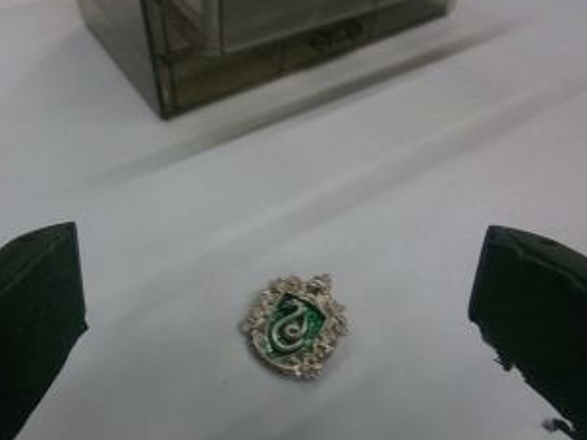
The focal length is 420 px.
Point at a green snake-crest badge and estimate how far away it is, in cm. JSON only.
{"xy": [292, 327], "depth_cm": 15.2}
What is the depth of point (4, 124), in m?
0.236
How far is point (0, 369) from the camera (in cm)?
6.5
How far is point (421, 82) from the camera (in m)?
0.260
